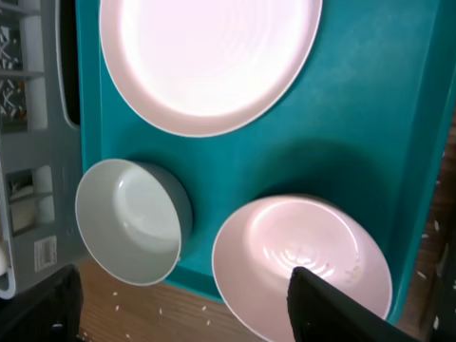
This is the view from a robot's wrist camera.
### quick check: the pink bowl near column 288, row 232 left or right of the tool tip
right

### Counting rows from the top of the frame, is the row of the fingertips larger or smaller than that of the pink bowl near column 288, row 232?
larger

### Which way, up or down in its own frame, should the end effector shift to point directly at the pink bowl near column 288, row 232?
down

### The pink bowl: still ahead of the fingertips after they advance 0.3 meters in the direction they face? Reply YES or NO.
NO

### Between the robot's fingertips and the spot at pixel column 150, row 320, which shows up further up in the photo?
the robot's fingertips

